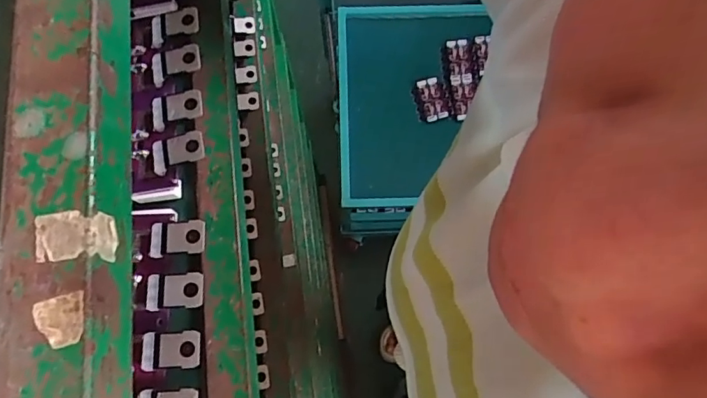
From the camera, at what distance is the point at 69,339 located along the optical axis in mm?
99

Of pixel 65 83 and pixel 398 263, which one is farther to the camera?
pixel 398 263

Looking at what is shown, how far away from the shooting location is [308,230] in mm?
824

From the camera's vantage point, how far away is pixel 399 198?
45.64 inches

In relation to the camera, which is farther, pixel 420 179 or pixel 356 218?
pixel 356 218

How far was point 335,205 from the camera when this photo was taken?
1382mm

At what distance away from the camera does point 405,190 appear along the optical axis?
1161 mm

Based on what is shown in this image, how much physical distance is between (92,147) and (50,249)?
2.3 centimetres

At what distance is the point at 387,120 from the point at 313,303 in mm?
478

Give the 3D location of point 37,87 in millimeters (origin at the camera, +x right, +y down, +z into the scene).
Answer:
(-72, -26, 115)

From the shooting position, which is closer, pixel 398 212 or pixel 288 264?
pixel 288 264

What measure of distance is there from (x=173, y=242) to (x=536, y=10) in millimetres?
191

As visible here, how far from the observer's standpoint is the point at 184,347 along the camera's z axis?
0.22 metres

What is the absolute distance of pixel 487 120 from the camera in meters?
0.26

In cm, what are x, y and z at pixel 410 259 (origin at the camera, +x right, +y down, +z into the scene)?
(3.7, 4.0, 32.9)

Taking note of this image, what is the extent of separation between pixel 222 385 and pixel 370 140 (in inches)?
39.44

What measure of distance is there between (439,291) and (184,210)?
15.9 centimetres

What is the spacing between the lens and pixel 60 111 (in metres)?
0.11

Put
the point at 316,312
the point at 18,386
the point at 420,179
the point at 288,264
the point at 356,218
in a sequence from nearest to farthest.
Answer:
the point at 18,386
the point at 288,264
the point at 316,312
the point at 420,179
the point at 356,218

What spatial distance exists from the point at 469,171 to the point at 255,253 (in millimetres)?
179

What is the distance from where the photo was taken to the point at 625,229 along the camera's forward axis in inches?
4.58

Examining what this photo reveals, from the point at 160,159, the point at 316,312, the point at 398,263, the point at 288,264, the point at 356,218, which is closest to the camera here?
the point at 160,159

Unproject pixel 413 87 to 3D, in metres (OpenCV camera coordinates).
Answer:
(0.148, -0.276, 1.240)
